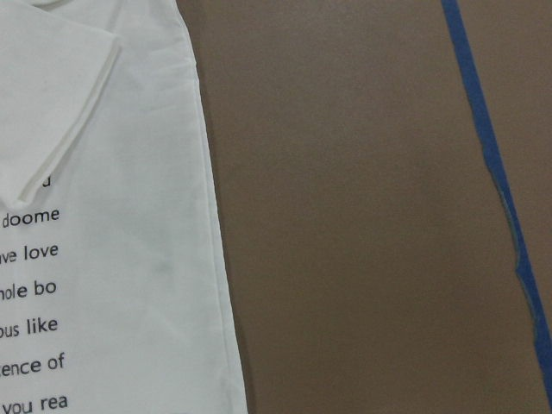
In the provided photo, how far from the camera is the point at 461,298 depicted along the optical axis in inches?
8.92

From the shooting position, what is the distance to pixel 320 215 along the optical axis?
241mm

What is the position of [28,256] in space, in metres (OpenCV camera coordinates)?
(-0.156, 0.032, 0.250)

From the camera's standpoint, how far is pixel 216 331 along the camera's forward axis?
0.233m

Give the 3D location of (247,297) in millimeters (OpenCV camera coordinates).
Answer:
(-18, 54, 237)

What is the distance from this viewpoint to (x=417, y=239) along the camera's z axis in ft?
0.768

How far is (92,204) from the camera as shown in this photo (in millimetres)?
252

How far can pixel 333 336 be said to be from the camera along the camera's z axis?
0.229 metres

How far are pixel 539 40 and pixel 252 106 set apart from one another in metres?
0.184

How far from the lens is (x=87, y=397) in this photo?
0.233 metres

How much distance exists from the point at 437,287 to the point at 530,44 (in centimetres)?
16.3

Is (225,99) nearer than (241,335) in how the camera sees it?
No

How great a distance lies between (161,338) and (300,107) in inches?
6.47

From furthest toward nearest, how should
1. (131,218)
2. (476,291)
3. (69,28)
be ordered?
(69,28) → (131,218) → (476,291)

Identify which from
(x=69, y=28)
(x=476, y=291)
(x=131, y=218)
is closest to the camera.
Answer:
(x=476, y=291)

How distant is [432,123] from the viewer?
24.5cm

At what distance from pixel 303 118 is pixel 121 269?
146 mm

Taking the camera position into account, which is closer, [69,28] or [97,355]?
[97,355]

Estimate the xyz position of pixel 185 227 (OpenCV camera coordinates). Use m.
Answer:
(-0.056, 0.013, 0.245)

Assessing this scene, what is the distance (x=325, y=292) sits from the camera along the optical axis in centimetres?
23.3

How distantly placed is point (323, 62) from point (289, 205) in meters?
0.096

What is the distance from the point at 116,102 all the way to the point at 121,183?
0.055 meters
